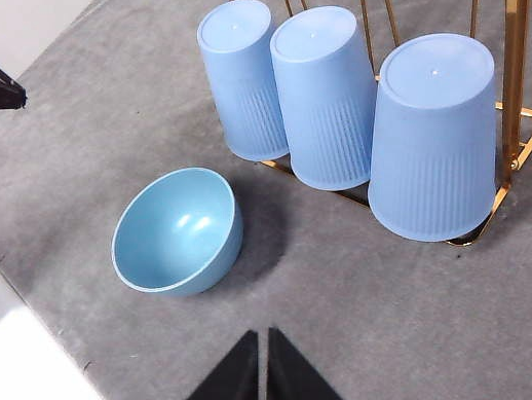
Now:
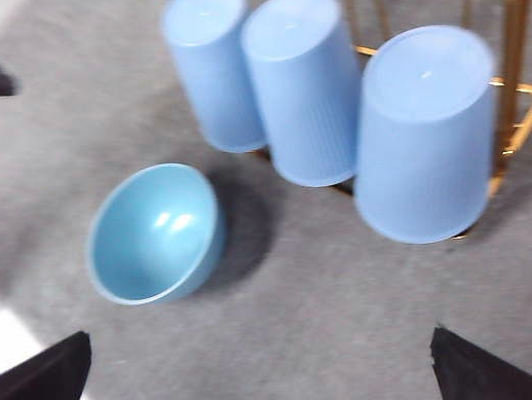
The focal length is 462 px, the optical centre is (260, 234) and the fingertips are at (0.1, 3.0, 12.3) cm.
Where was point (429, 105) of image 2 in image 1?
[437, 96]
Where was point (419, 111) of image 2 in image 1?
[428, 101]
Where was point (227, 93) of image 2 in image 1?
[252, 100]
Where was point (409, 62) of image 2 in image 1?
[419, 61]
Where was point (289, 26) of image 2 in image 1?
[312, 34]
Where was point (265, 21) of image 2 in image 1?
[290, 30]
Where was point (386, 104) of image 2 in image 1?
[398, 95]
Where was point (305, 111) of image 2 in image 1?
[323, 112]
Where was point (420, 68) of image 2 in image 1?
[430, 66]
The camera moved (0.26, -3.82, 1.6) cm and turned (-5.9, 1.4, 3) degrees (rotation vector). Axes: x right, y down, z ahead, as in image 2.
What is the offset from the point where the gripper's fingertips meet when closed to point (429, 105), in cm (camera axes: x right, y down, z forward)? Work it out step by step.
Match in image 1: (437, 96)
Lens distortion: small
Without the rotation = (437, 96) rotated by (5.9, -1.4, -3) degrees = (422, 35)
Disparity in y = 35 - 105 = -70 px
Pixels from centre = 35 - 234 = -199 px
Depth = (focal length · move down - pixels from centre · move ahead) / disparity = (462 · (-3.82) - (-199) · 1.6) / (-70) = (-1764.84 - (-318.4)) / (-70) = -1446.44 / (-70) = 20.7 cm
Right of the camera = (x - centre x) · depth / focal length = (429 - 260) · 20.7 / 462 = 7.6 cm
Down from the camera = (y - centre y) · depth / focal length = (105 - 234) · 20.7 / 462 = -5.8 cm
From the fingertips = (right, down, depth) - fingertips = (7.6, -5.8, 20.7) - (0.1, 3.0, 12.3) = (7.5, -8.8, 8.4) cm
Between the fingers? no
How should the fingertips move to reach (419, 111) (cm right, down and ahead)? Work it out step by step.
Match in image 1: (428, 101)
Lens distortion: small
Without the rotation = (428, 101) rotated by (5.9, -1.4, -3) degrees = (413, 40)
Disparity in y = 40 - 111 = -71 px
Pixels from centre = 40 - 234 = -194 px
Depth = (focal length · move down - pixels from centre · move ahead) / disparity = (462 · (-3.82) - (-194) · 1.6) / (-71) = (-1764.84 - (-310.4)) / (-71) = -1454.44 / (-71) = 20.5 cm
Right of the camera = (x - centre x) · depth / focal length = (419 - 260) · 20.5 / 462 = 7.1 cm
Down from the camera = (y - centre y) · depth / focal length = (111 - 234) · 20.5 / 462 = -5.5 cm
From the fingertips = (right, down, depth) - fingertips = (7.1, -5.5, 20.5) - (0.1, 3.0, 12.3) = (7.0, -8.5, 8.2) cm
Between the fingers? no
